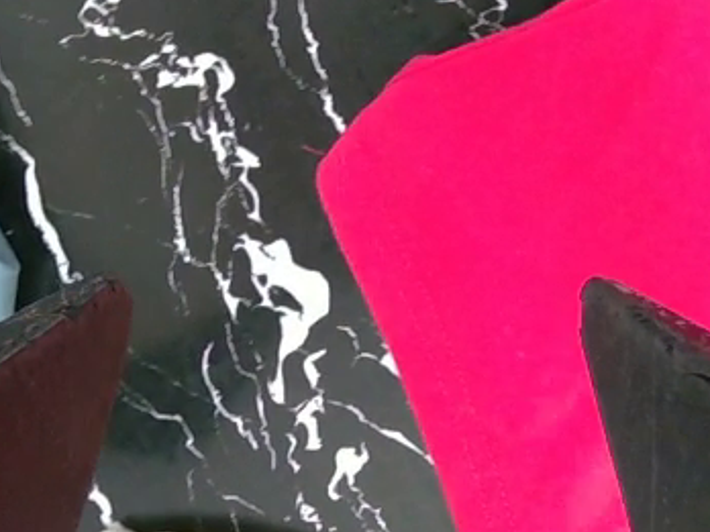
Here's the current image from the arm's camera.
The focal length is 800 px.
measured depth of the spot at pixel (x=321, y=270):
26.4 centimetres.
distance from camera to the spot at pixel (x=423, y=7):
23.3 centimetres.
camera depth of the spot at pixel (x=519, y=119):
22.0 centimetres.
depth at the spot at pixel (x=327, y=341):
26.8 centimetres.
camera range to the spot at pixel (x=539, y=17):
21.3 centimetres.
camera-to-spot at pixel (x=229, y=463) distance:
29.4 centimetres.
